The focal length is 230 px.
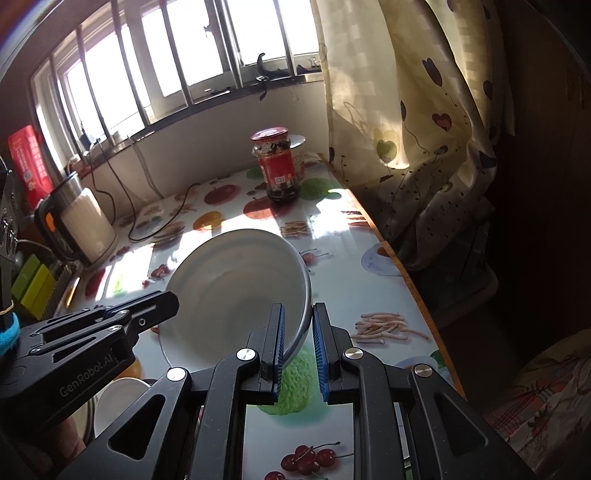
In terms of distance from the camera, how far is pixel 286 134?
34.4cm

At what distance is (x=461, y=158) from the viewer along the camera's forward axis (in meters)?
0.373

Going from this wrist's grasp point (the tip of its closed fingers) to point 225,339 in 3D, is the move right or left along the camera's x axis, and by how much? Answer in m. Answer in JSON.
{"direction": "left", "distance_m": 0.051}

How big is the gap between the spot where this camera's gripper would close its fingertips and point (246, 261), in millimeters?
57

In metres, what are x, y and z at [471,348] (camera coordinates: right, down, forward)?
(0.517, 0.285, 0.472)

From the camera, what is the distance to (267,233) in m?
0.151

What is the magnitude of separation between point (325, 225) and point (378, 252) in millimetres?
98

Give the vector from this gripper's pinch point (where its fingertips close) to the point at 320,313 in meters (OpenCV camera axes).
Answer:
(0.012, -0.005, -0.020)

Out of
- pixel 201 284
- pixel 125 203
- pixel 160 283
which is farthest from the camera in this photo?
pixel 125 203

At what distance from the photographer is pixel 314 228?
1.161 feet

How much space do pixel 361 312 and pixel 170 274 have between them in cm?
30.5

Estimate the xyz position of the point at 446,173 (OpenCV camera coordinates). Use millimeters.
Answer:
(340, -174, 405)

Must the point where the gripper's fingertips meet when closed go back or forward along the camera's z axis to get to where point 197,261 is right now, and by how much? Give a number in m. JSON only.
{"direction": "forward", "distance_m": 0.031}

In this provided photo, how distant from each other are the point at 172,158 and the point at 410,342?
0.677m

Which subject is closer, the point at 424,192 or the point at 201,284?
the point at 201,284

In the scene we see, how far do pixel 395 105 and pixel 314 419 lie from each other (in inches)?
19.51

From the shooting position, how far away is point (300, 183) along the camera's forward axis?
18.50 inches

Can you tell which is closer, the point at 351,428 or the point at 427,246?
the point at 351,428

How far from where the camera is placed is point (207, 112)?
1.575 feet

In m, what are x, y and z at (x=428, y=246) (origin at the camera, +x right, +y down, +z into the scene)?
(0.302, -0.009, 0.452)

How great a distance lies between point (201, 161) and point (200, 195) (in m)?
0.114

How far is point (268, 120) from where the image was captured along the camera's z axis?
525 mm

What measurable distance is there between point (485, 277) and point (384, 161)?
0.505 metres

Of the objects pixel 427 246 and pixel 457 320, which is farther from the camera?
pixel 457 320

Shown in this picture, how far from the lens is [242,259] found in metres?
0.163

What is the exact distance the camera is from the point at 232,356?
0.076 metres

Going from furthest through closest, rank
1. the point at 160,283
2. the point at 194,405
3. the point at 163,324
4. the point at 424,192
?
1. the point at 424,192
2. the point at 160,283
3. the point at 163,324
4. the point at 194,405
